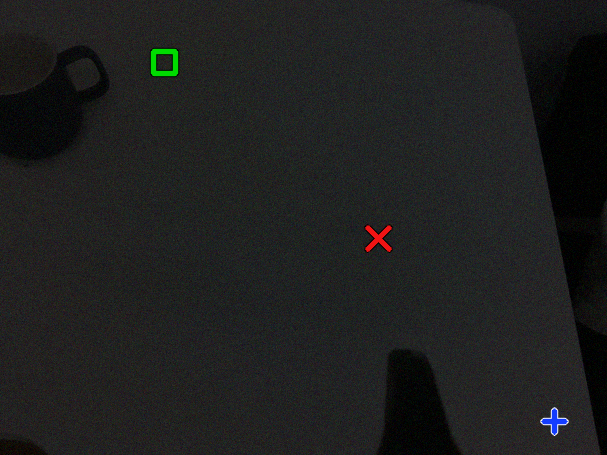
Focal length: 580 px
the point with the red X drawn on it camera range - 53.3 cm.
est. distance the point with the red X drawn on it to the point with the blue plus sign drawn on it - 20.6 cm.
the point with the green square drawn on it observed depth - 61.7 cm.
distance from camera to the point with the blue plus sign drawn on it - 46.2 cm.
